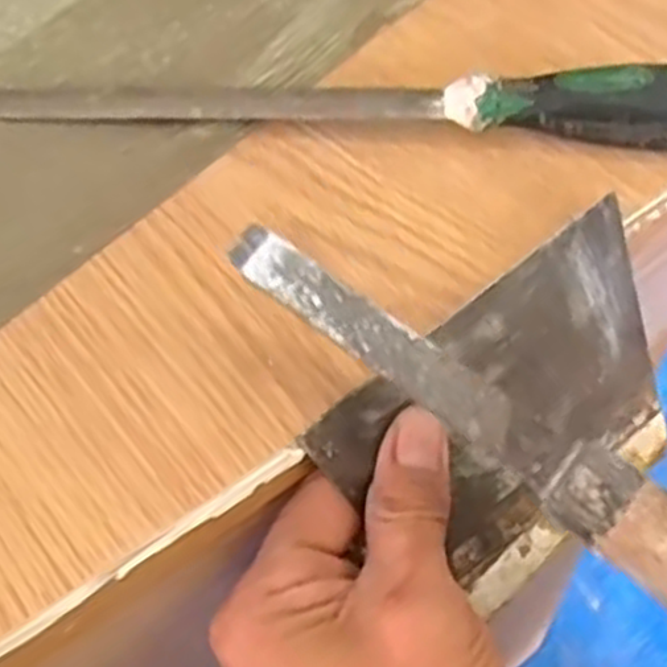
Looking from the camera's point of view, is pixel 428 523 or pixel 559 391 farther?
pixel 559 391

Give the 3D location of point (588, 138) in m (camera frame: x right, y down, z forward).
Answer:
(0.099, -0.076, 0.368)

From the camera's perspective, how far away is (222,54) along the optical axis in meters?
0.415

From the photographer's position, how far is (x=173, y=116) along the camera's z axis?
0.379 m

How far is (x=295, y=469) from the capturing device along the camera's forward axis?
0.284 metres

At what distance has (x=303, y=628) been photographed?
0.843 feet

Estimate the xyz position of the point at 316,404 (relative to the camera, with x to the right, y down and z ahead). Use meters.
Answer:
(-0.005, 0.022, 0.289)

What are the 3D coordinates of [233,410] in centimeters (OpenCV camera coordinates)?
(-3.0, 2.3, 28.9)

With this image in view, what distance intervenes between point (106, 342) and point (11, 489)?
2.28 inches

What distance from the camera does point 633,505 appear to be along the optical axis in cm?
24.5

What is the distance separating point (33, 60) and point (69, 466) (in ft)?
0.692

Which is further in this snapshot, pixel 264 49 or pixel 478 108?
pixel 264 49

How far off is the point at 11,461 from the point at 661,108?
0.861ft

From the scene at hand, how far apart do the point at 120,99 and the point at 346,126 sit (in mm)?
89

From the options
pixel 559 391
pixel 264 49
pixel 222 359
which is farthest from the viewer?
pixel 264 49

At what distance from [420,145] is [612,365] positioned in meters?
0.113

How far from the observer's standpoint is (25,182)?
1.168ft

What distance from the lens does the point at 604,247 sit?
341 mm

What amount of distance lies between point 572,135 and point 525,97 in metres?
0.024

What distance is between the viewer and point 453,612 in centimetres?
25.6

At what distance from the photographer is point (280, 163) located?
1.213 ft

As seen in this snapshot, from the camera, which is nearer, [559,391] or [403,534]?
[403,534]

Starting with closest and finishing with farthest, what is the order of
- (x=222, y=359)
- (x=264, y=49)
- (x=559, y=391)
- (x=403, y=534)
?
(x=403, y=534) < (x=222, y=359) < (x=559, y=391) < (x=264, y=49)
